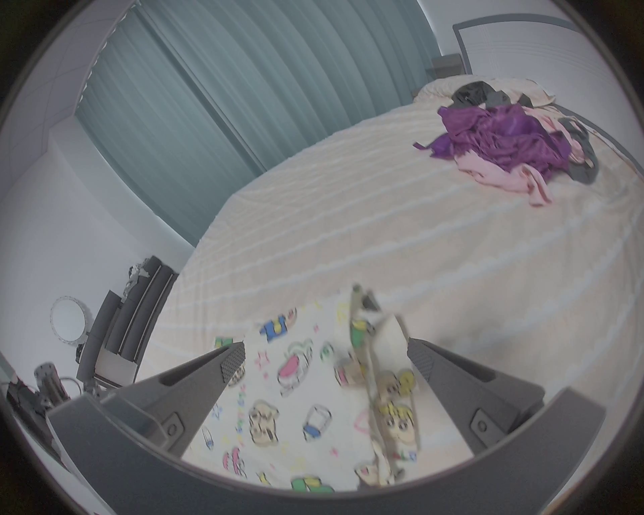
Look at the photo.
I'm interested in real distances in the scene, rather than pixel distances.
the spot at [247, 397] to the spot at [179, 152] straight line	196 cm
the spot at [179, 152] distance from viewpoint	117 cm
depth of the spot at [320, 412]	13 cm
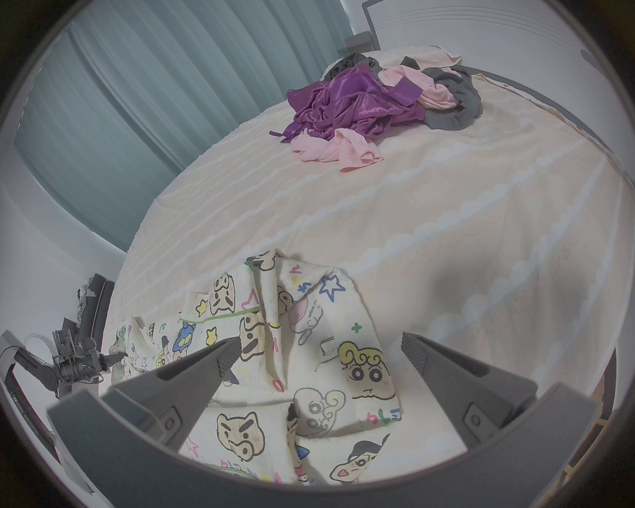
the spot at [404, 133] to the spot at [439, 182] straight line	13 cm
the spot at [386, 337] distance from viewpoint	11 cm
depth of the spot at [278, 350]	12 cm
